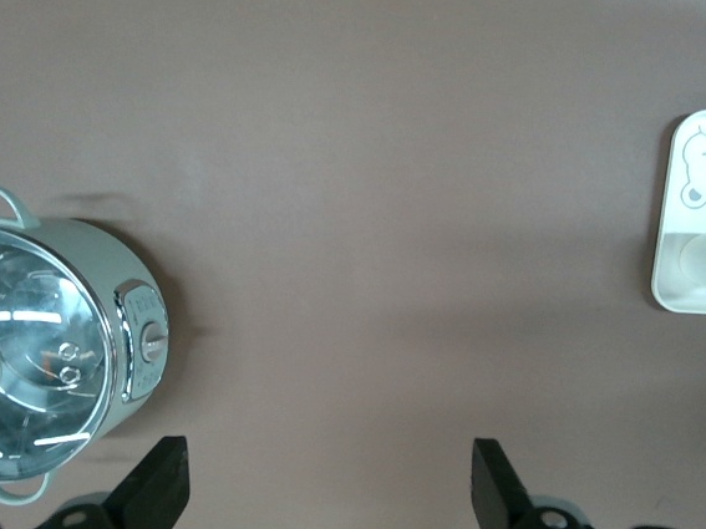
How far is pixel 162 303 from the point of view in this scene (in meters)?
0.532

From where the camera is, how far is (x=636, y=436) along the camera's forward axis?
1.851ft

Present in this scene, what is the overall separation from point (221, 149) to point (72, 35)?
0.660 ft

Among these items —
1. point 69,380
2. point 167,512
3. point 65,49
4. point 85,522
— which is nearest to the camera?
point 85,522

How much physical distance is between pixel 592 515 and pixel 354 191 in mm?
491

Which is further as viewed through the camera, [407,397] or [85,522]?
[407,397]

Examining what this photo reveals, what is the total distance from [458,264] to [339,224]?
0.143m

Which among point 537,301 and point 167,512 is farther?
point 537,301

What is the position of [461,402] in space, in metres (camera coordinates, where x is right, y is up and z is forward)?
(0.129, -0.165, 0.567)

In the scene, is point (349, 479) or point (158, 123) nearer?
point (158, 123)

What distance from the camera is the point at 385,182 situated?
1.782 ft

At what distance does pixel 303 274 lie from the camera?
55.7 cm

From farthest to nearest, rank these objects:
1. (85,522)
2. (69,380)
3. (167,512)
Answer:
(69,380) → (167,512) → (85,522)

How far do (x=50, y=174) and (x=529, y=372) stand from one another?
23.58 inches

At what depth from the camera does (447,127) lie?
1.755ft

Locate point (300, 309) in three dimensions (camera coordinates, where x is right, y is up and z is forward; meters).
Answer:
(-0.061, -0.052, 0.562)

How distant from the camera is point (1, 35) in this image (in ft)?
1.770

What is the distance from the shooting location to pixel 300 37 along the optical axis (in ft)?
1.738

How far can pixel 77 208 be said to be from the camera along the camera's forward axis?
55.7 centimetres

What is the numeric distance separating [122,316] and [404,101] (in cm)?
36.3

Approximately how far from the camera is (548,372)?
0.560 m

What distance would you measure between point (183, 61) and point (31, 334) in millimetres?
332

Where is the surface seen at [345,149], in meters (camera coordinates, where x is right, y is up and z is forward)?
(-0.008, 0.127, 0.541)
